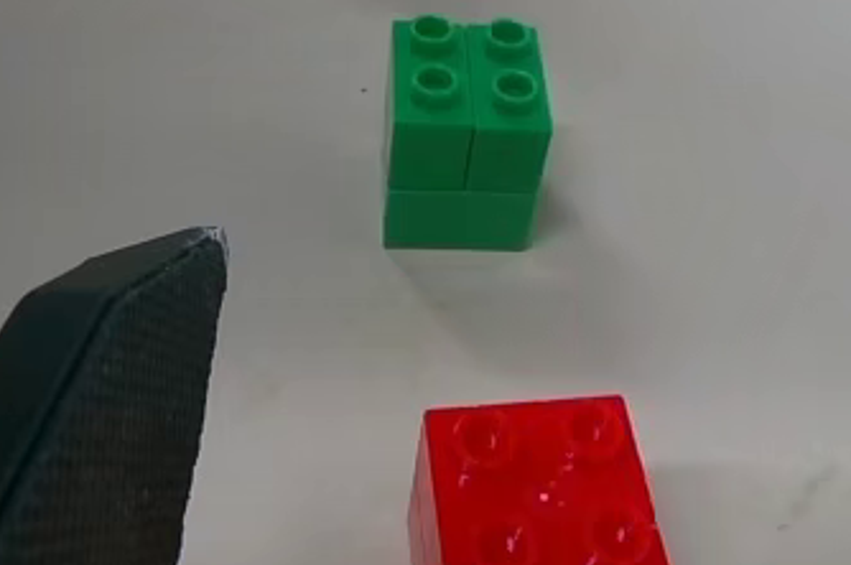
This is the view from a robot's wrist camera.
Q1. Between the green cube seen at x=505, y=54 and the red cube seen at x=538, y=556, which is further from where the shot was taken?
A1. The green cube.

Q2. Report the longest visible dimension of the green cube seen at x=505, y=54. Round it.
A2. 0.04 metres.

